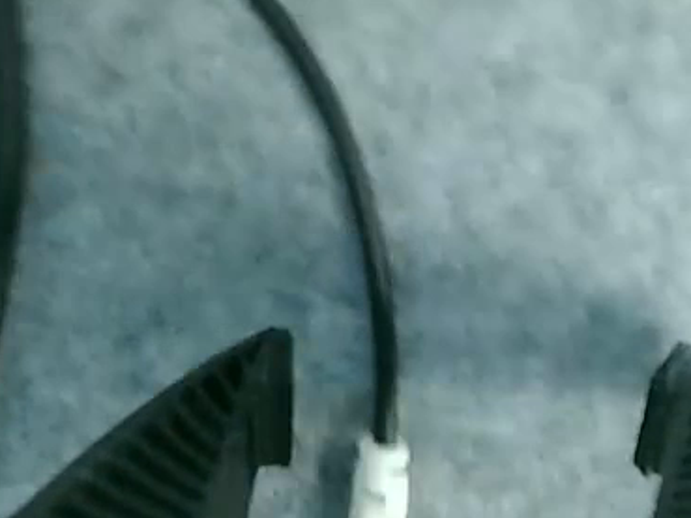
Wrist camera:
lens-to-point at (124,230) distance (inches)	5.1
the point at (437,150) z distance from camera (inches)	4.6
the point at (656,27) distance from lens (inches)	4.3
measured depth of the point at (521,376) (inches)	5.0
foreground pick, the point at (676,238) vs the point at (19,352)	point at (676,238)
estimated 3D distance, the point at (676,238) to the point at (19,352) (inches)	4.1
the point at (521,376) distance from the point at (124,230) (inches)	2.5
